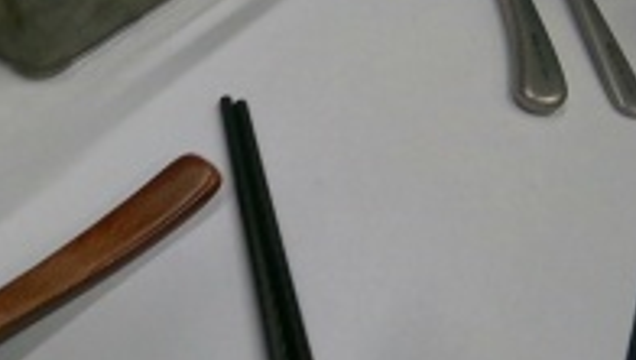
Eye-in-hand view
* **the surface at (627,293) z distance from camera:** 8.1 inches
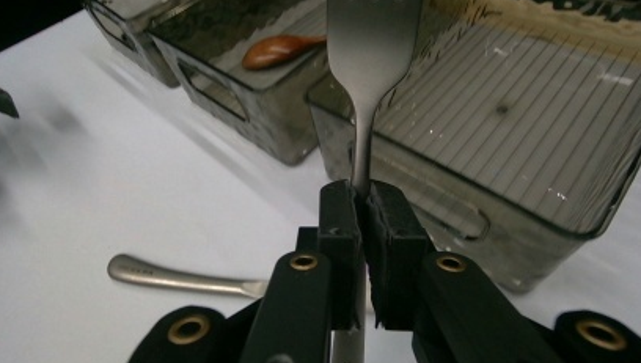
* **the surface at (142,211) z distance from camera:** 10.5 inches
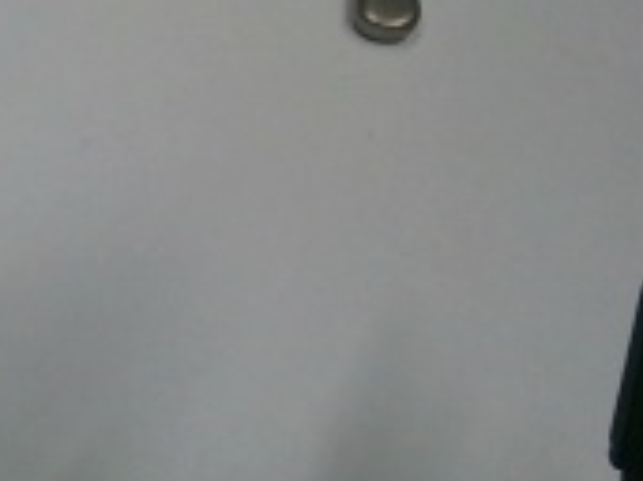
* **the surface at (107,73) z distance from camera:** 7.7 inches
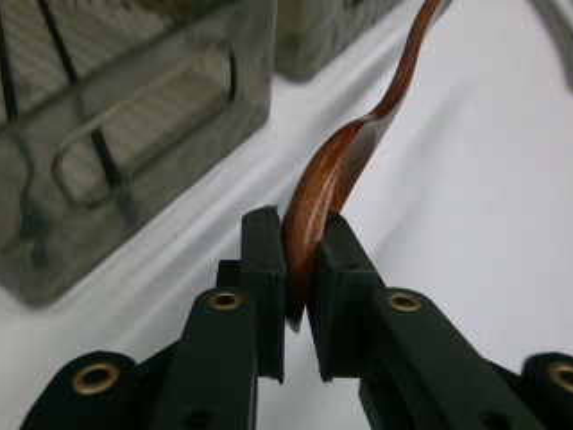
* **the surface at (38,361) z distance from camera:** 5.4 inches
